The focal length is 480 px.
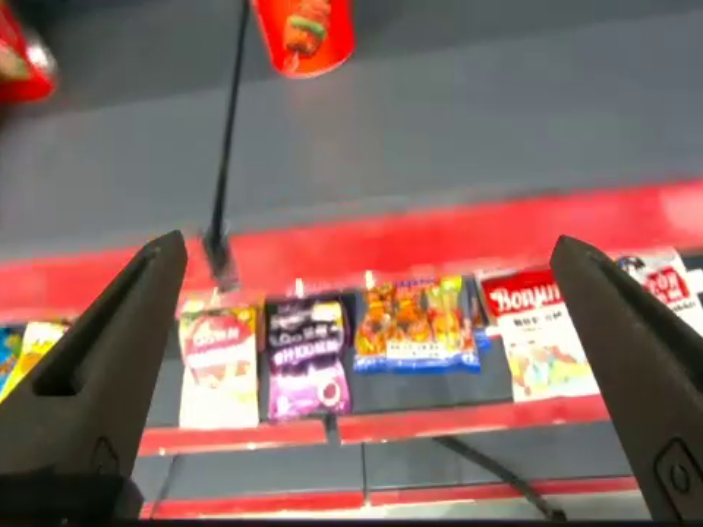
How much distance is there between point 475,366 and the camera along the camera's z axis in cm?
61.9

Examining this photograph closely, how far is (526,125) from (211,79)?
0.773ft

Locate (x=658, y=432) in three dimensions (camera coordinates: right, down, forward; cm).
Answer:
(5.5, 3.0, 8.7)

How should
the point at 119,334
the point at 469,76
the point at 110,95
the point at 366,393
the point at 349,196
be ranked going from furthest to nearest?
1. the point at 366,393
2. the point at 110,95
3. the point at 469,76
4. the point at 349,196
5. the point at 119,334

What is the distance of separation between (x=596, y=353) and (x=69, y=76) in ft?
1.52

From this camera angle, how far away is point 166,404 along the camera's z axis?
67.8cm

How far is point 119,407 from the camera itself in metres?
0.09

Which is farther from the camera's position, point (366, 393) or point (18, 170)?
point (366, 393)

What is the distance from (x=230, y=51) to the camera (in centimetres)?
38.9

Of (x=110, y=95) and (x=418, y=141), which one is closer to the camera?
(x=418, y=141)

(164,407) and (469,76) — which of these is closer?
(469,76)

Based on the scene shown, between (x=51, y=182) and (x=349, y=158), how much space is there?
21.3 centimetres

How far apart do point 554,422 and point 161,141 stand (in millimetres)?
571

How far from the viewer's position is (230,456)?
998mm

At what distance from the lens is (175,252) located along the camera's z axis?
0.379ft

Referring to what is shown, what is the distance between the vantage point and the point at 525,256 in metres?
0.28

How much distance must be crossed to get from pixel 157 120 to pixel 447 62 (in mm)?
215

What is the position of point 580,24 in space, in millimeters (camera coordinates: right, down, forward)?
(161, -168, 344)

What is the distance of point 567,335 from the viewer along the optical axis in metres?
0.62

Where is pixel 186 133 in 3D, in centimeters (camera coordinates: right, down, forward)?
(-11.7, -9.2, 34.1)

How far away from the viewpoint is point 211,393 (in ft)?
2.15

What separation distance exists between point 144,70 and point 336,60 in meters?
0.17

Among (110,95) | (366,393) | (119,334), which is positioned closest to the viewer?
(119,334)
